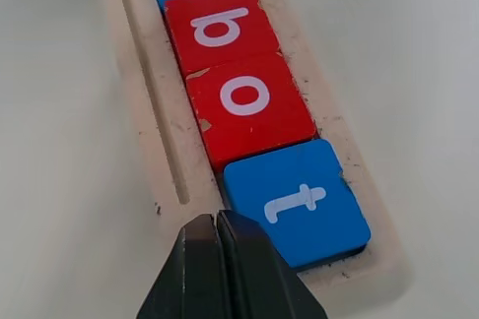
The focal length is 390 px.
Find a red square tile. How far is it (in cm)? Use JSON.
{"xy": [218, 26], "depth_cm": 12.3}
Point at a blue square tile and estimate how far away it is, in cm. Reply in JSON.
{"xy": [293, 189], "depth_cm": 10.2}
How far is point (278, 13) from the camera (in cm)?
13.4
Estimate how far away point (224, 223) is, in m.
0.084
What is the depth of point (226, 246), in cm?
7.6
